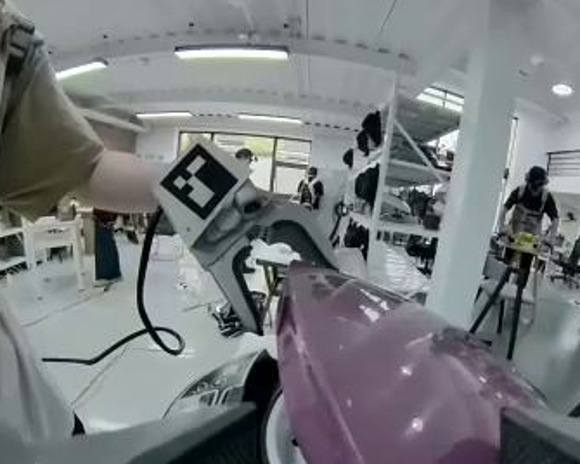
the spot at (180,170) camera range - 23.7 centimetres
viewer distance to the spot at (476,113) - 117.4 centimetres
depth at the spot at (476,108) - 117.6 centimetres
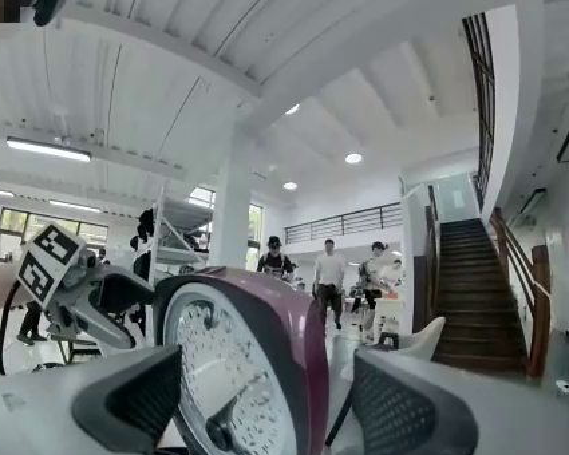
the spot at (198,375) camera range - 18.5 centimetres
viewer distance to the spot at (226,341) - 15.8 centimetres
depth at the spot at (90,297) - 17.3 centimetres
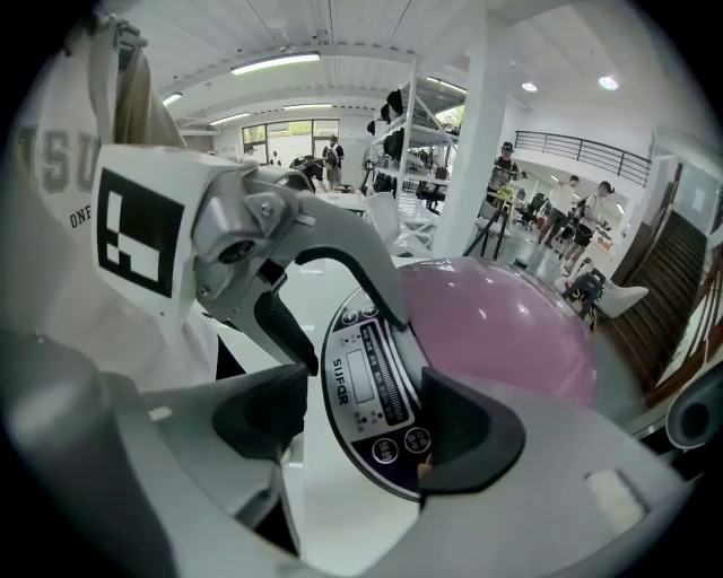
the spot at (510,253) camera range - 226.5 centimetres
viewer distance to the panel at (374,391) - 10.2 centimetres
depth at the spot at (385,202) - 115.9 centimetres
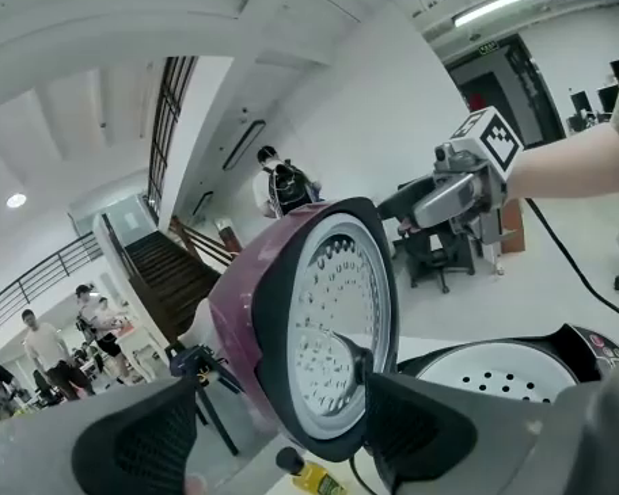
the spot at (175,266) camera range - 384.0 centimetres
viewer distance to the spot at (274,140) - 306.1 centimetres
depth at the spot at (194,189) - 382.5 centimetres
